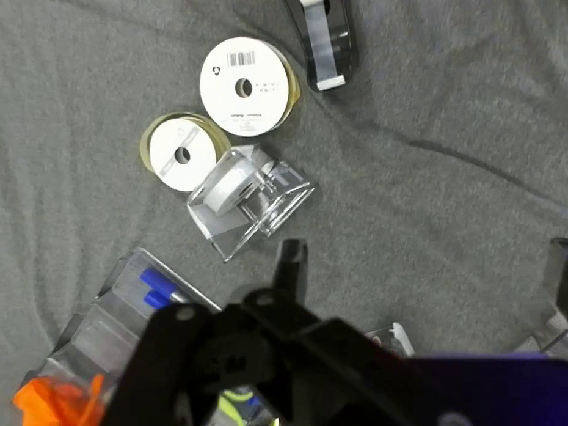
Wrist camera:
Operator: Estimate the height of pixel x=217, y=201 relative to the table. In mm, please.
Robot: Approx. 83 mm.
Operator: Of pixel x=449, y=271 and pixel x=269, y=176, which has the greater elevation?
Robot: Pixel x=269, y=176.
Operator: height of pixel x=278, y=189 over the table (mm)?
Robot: Approx. 79 mm.
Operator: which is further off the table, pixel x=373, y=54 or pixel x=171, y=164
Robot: Pixel x=171, y=164.
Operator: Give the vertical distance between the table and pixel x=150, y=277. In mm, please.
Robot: Approx. 16 mm.
